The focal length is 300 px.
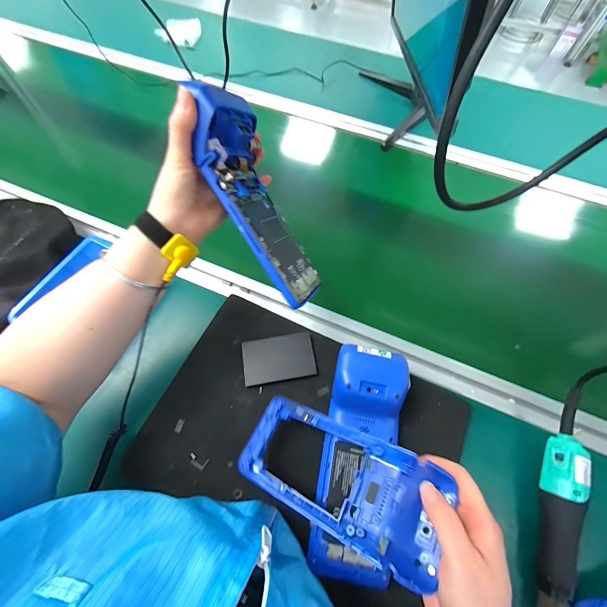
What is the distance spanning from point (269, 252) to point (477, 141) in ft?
3.144

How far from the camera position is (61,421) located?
273 millimetres

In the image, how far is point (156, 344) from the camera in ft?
1.315

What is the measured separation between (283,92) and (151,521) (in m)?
0.869

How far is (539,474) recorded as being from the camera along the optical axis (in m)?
0.332

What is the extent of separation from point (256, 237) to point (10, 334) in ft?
0.760

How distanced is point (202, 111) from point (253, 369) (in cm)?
27.7

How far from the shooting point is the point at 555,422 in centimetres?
34.5

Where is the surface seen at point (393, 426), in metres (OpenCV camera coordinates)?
(0.103, 0.141, 0.342)

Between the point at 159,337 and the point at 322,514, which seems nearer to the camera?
the point at 322,514

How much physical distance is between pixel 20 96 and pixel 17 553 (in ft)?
5.434

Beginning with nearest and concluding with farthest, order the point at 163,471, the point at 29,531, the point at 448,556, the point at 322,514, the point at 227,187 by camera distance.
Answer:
1. the point at 29,531
2. the point at 448,556
3. the point at 322,514
4. the point at 227,187
5. the point at 163,471

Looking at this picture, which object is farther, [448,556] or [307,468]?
[307,468]

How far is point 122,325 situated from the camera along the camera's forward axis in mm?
285

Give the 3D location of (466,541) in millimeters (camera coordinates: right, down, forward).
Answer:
(118, 173, 218)

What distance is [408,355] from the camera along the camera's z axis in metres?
0.443

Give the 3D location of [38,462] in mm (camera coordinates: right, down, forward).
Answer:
(-206, 124, 233)

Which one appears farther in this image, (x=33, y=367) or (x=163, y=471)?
(x=163, y=471)

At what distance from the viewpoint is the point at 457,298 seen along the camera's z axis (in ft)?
2.727

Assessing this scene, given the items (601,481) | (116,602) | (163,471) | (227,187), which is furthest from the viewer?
(601,481)

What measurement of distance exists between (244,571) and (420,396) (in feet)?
0.864

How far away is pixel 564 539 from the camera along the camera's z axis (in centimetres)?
29.8

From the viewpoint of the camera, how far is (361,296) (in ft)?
2.868
